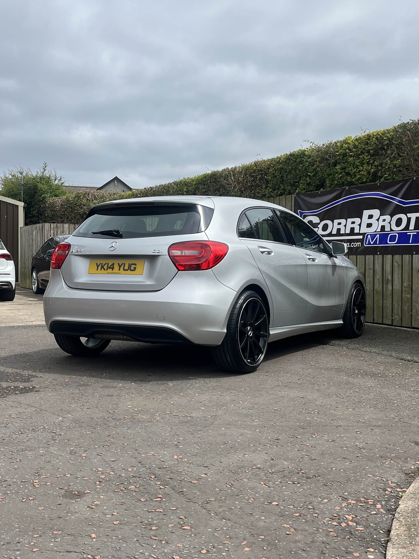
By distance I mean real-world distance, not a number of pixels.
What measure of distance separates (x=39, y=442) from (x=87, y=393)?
1.25m

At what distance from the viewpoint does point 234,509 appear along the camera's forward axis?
276cm

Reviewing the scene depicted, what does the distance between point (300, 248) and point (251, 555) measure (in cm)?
493

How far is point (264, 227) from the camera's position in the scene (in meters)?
6.47

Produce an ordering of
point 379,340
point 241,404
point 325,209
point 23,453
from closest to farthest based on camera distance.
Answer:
1. point 23,453
2. point 241,404
3. point 379,340
4. point 325,209

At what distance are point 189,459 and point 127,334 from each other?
7.15 feet

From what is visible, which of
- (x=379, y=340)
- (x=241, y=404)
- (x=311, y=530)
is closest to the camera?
(x=311, y=530)

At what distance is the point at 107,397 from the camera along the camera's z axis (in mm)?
4695

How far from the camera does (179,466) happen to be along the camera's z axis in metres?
3.27

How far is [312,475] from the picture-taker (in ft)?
10.4

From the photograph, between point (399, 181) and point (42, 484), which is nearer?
point (42, 484)

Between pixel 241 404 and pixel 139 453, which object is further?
pixel 241 404

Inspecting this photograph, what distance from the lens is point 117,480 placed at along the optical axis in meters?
3.05

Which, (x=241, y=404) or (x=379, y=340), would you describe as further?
(x=379, y=340)

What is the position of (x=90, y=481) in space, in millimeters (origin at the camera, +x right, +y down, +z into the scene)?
(-592, 1004, 3029)

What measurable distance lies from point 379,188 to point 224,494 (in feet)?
24.0

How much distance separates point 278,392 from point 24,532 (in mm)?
2855

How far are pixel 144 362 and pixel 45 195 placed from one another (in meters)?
22.7

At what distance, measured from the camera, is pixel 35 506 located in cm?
273

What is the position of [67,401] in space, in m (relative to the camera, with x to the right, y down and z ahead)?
(-1.07, 0.91, 4.56)

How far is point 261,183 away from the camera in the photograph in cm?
1195

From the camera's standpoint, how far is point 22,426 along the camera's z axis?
12.8ft

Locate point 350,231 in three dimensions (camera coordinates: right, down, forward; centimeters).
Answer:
(230, -78, 995)
